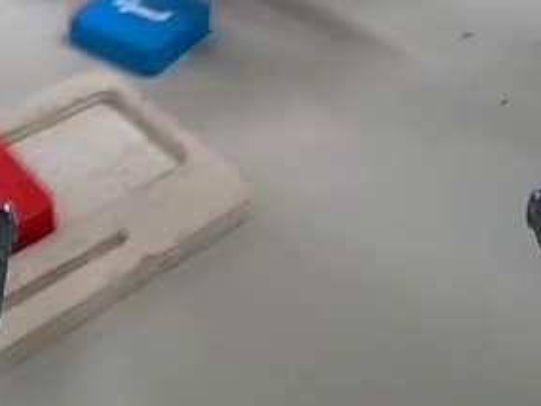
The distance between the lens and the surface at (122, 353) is 5.5 inches.
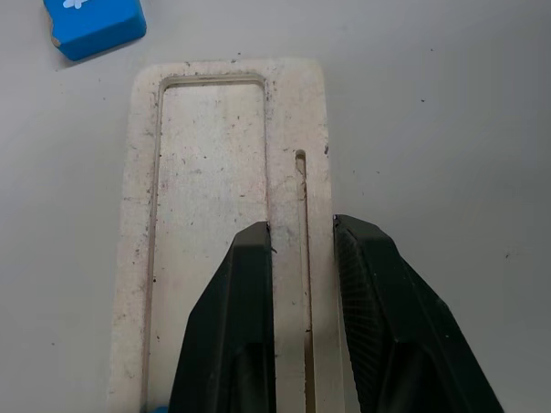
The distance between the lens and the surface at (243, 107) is 4.4 inches.
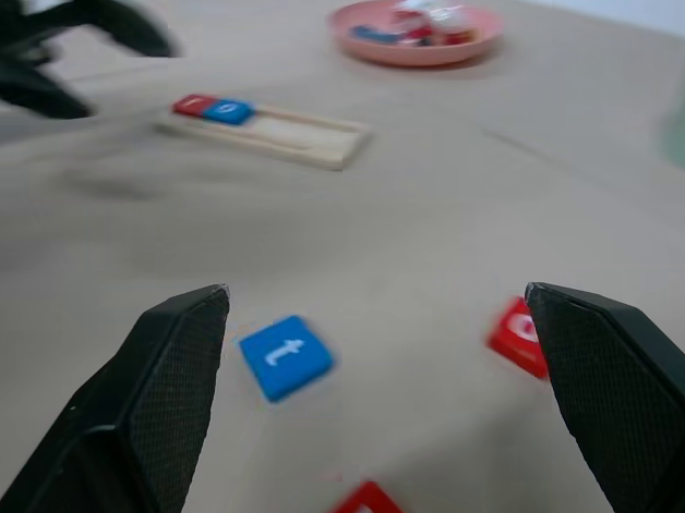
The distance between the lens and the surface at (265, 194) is 10.6 inches.
